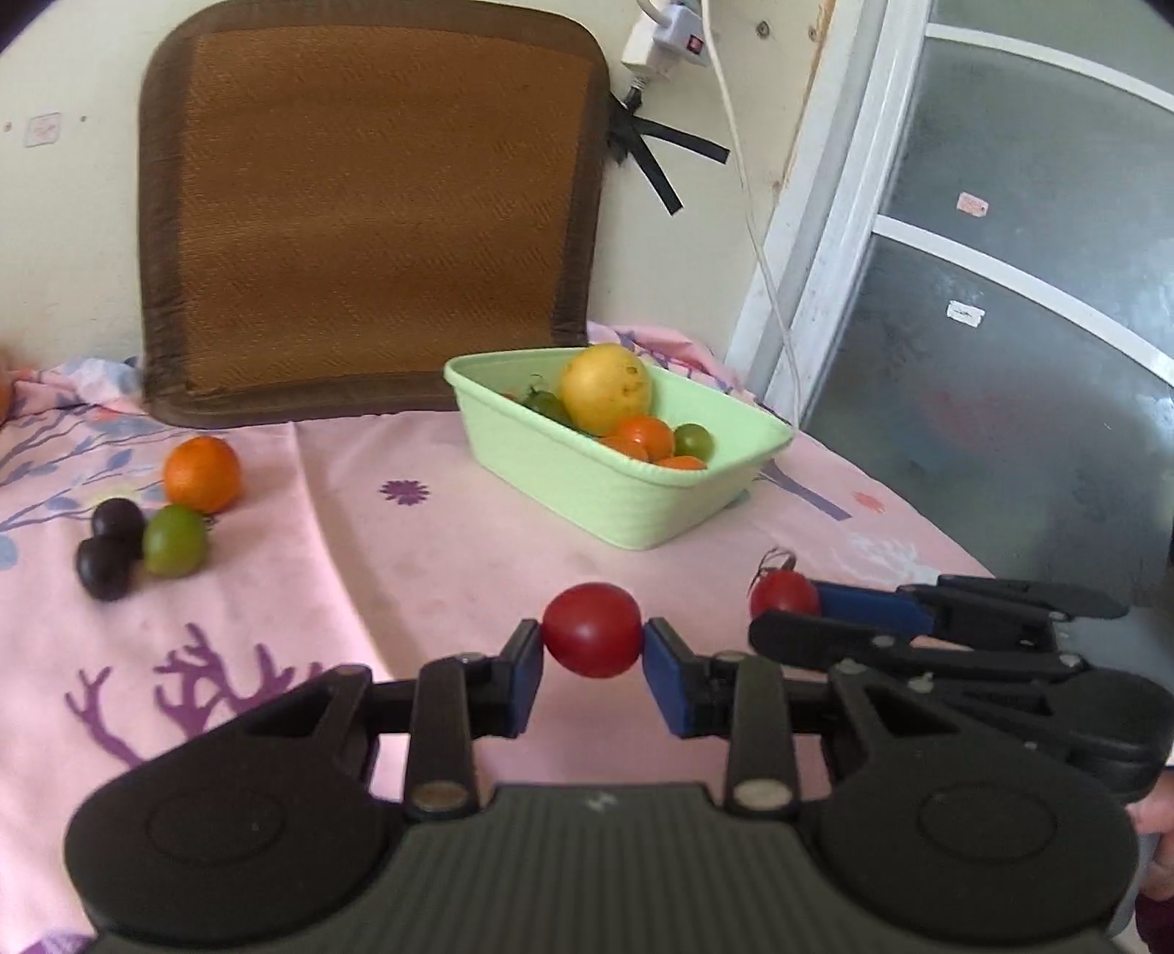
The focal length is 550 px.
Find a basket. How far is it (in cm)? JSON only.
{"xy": [633, 505], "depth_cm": 25.1}
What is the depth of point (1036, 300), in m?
0.37
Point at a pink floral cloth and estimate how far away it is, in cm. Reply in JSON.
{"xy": [368, 544], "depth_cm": 22.7}
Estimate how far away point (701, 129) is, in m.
0.47
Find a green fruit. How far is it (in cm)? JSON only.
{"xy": [177, 534], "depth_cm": 16.5}
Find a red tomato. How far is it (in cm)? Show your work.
Location: (593, 627)
Edges: (592, 583), (592, 677)
Apparent span = 677 - 583 = 94 px
Real span ≈ 2.7 cm
Distance = focal length × real span / apparent span = 550 × 2.7 / 94 = 15.8 cm
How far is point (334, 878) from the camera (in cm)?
4.2
